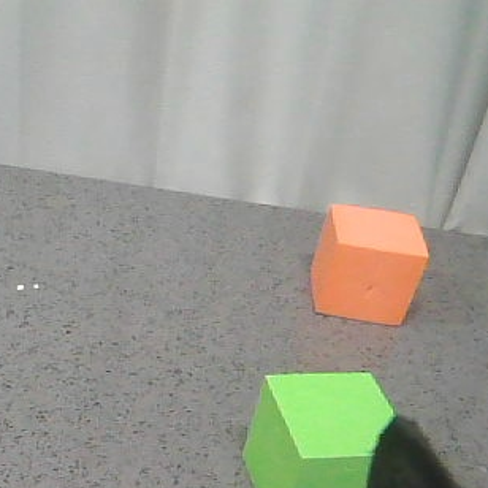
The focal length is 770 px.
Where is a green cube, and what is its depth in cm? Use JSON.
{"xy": [319, 422], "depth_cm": 38.6}
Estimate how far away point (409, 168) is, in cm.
66.5
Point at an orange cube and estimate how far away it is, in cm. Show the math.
Location: (369, 266)
Opposite edges: (361, 318), (379, 209)
Span in pixels = sqrt((379 - 361)^2 + (318 - 209)^2) = 110 px
True span ≈ 8.2 cm
Distance = focal length * true span / span in pixels = 770 * 8.2 / 110 = 57.4 cm
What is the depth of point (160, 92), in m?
0.652
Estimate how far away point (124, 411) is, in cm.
46.7
